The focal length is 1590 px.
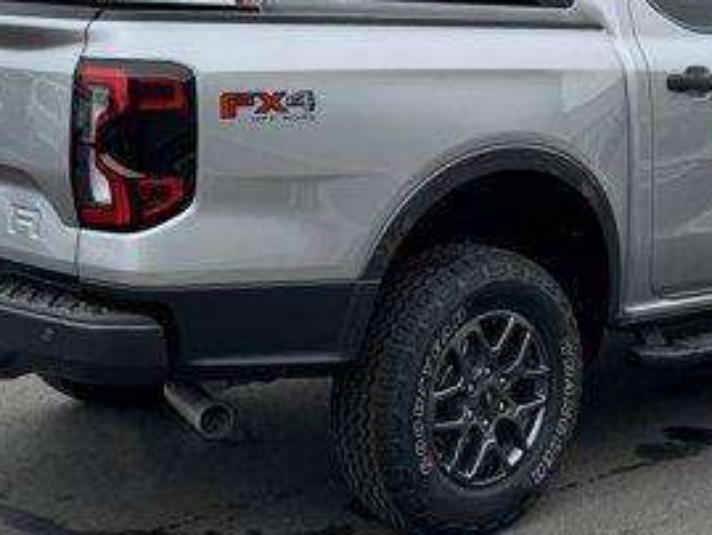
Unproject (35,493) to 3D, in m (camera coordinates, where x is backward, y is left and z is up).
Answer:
(-4.57, 0.90, -0.64)

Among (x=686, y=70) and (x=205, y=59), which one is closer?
(x=205, y=59)

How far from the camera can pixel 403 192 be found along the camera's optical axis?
389 cm

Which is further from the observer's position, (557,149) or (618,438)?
(618,438)

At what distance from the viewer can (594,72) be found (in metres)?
4.35

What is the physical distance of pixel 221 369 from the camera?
12.3ft

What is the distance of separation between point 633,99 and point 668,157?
0.24 metres

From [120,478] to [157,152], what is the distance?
1.48m

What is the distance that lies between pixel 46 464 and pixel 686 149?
2110 millimetres

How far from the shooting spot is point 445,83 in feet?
13.1

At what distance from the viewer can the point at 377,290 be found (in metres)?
3.87

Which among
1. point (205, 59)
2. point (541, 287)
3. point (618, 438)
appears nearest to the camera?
point (205, 59)

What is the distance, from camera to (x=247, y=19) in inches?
144

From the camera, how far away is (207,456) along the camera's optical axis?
491 centimetres

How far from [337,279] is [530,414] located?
82cm

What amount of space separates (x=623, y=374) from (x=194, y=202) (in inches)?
109

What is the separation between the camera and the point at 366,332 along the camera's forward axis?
395cm

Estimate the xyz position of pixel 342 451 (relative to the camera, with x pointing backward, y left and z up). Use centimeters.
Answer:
(-409, 3, -47)

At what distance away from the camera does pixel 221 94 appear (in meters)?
3.55

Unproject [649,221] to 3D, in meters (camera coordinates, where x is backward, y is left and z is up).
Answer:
(-4.57, -0.85, 0.13)

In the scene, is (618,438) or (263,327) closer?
(263,327)

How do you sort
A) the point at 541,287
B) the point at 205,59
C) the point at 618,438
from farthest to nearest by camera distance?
1. the point at 618,438
2. the point at 541,287
3. the point at 205,59

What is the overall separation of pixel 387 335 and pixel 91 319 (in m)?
0.77
